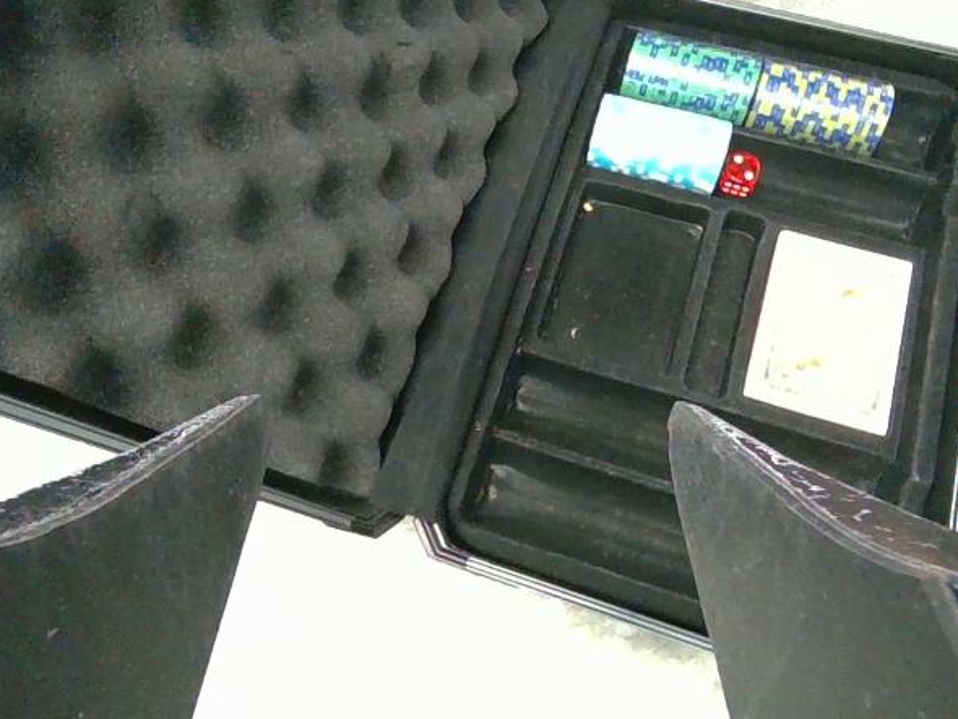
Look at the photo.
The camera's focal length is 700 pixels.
the red dice at <742, 167> side relative to gripper (left/right) ... right
TCP approach distance the red dice at <742, 167> (mm) ... 223
